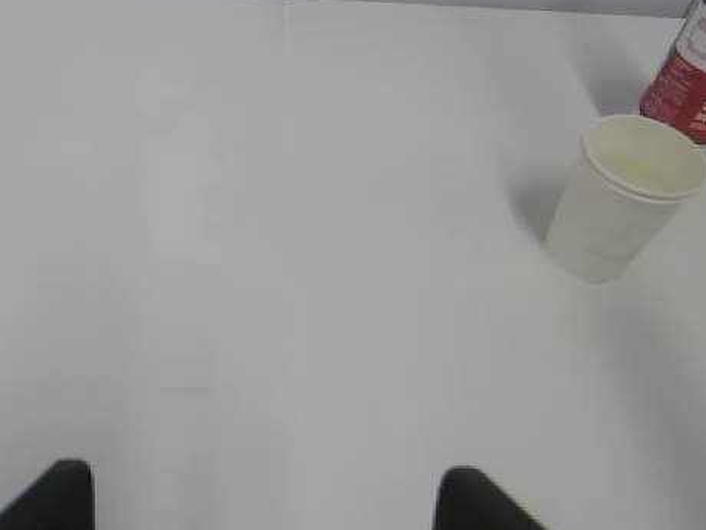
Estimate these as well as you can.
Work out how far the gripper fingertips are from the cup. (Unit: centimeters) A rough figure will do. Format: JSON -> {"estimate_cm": 40}
